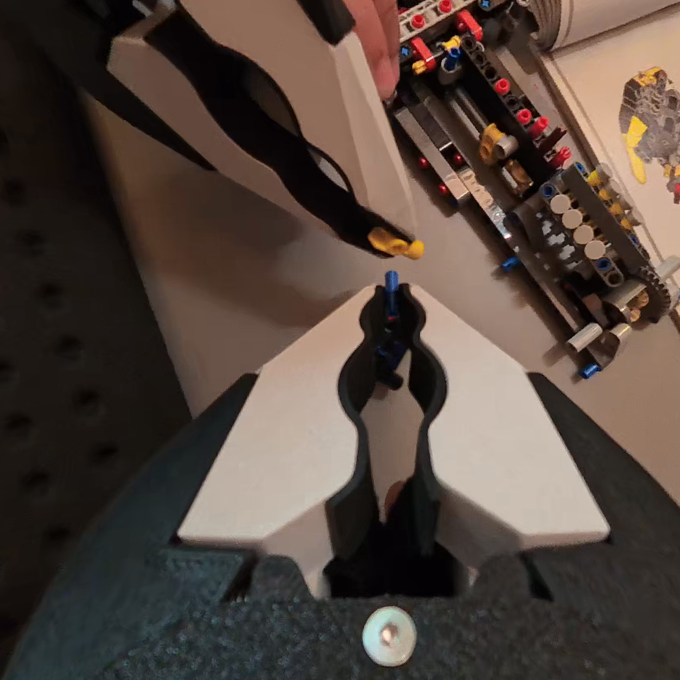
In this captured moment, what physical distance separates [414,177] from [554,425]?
0.17 m

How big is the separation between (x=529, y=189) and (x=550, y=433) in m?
0.16

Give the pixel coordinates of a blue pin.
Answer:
[391, 285]

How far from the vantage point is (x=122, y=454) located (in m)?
0.18

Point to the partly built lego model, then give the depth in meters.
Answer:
(525, 175), 0.195 meters

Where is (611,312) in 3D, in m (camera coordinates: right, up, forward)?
(0.127, 0.013, 0.187)

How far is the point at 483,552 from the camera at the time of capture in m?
0.07

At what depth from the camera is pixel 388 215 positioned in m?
0.14

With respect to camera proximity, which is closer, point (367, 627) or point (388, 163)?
point (367, 627)

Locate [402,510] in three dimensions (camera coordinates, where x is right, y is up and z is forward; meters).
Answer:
(0.030, -0.076, 0.194)

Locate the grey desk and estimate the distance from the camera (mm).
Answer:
(675,449), 197 mm

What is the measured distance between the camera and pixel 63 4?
0.408ft

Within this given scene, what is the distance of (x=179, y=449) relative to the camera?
83 mm

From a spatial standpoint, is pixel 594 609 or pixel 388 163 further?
pixel 388 163

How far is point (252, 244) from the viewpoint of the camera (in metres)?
0.21

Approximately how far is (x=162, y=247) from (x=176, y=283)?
0.69 inches

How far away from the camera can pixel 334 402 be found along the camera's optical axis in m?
0.09

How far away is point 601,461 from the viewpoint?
7.0 cm
